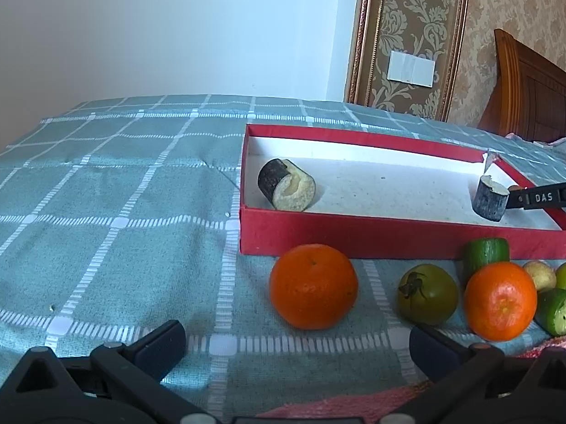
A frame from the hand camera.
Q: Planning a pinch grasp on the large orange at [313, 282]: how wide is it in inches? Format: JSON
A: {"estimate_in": 1.7}
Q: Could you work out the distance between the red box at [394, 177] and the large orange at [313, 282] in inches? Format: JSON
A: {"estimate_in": 9.2}
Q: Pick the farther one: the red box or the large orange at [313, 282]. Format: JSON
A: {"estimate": "red box"}
